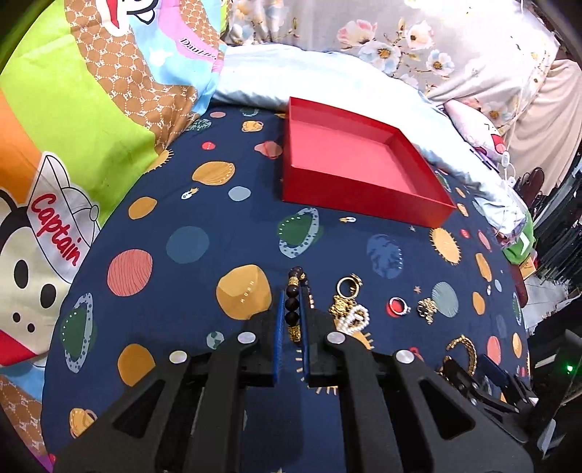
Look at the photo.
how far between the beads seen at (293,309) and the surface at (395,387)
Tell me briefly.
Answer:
~7.4 centimetres
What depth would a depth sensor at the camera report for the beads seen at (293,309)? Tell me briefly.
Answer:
Somewhere near 12.2 centimetres.
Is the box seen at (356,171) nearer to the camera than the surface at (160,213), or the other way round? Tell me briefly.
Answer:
The surface at (160,213), by the look of it.
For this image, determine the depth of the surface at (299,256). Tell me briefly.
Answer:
That's 21.0 centimetres.
